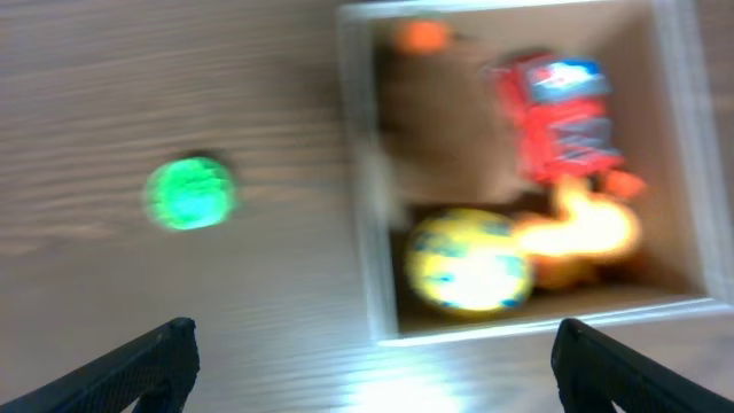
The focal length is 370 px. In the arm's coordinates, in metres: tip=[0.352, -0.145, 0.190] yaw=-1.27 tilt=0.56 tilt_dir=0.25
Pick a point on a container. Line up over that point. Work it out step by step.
Container: at (635, 33)
Where the gripper would land: (359, 275)
Offset right in the image ≈ 0.172 m
Offset up in the image ≈ 0.160 m
Image right, in the arm's axes = (cos(yaw), sin(yaw)) = (cos(-1.27), sin(-1.27)) = (0.296, -0.955)
Image up, in the arm's axes = (-sin(yaw), cos(yaw)) = (0.955, 0.296)
Move = offset right · image right + offset up · image up = 0.172 · (0.296, -0.955) + 0.160 · (0.955, 0.296) = (0.204, -0.117) m
New position = tip + move = (0.352, -0.145) + (0.204, -0.117) = (0.556, -0.262) m
Length of the move = √(0.204² + (-0.117)²) = 0.235 m
Lined up before the move (within 0.02 m)? 0.235 ≥ 0.02, so no
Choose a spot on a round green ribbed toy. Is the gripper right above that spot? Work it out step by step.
Round green ribbed toy: at (189, 188)
Where the gripper would land: (359, 275)
Offset right in the image ≈ -0.125 m
Offset up in the image ≈ 0.063 m
Image right, in the arm's axes = (cos(yaw), sin(yaw)) = (cos(-1.27), sin(-1.27)) = (0.296, -0.955)
Image up, in the arm's axes = (-sin(yaw), cos(yaw)) = (0.955, 0.296)
Move = offset right · image right + offset up · image up = -0.125 · (0.296, -0.955) + 0.063 · (0.955, 0.296) = (0.023, 0.138) m
New position = tip + move = (0.352, -0.145) + (0.023, 0.138) = (0.375, -0.007) m
Length of the move = √(0.023² + 0.138²) = 0.140 m
Lined up (within 0.02 m)? 0.140 ≥ 0.02, so no
